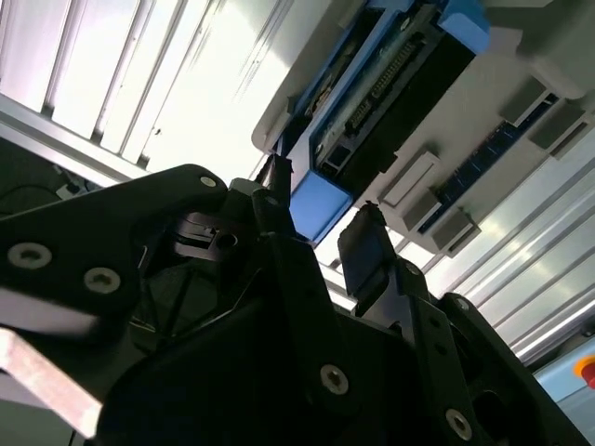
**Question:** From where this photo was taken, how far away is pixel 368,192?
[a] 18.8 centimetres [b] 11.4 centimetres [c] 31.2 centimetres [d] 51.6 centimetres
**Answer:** c

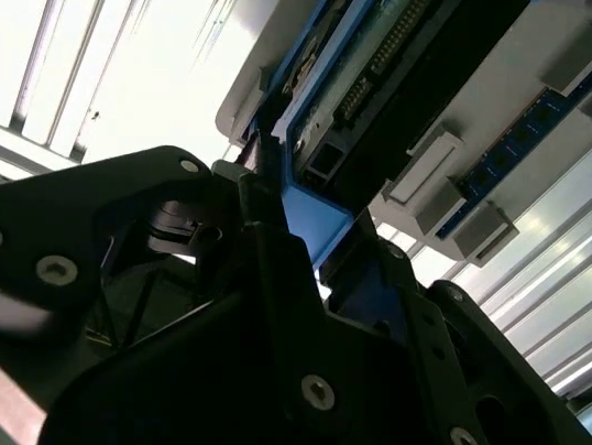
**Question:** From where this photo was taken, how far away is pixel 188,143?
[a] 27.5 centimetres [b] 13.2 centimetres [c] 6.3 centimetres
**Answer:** a

